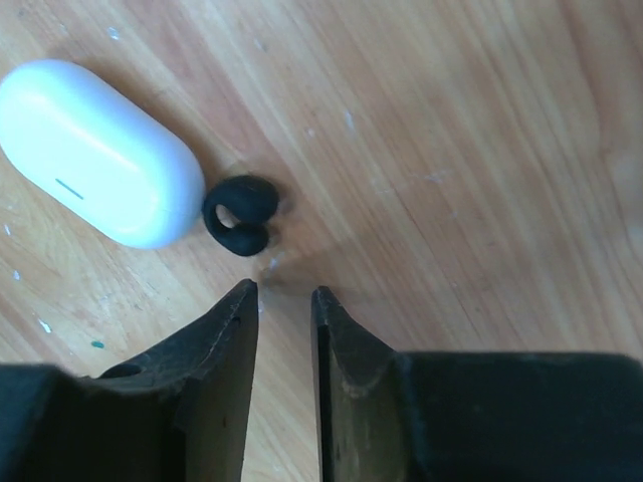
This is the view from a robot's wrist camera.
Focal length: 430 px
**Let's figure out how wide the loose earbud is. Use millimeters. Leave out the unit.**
21

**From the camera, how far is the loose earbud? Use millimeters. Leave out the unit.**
129

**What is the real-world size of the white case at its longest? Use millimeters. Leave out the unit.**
65

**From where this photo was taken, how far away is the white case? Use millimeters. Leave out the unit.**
118

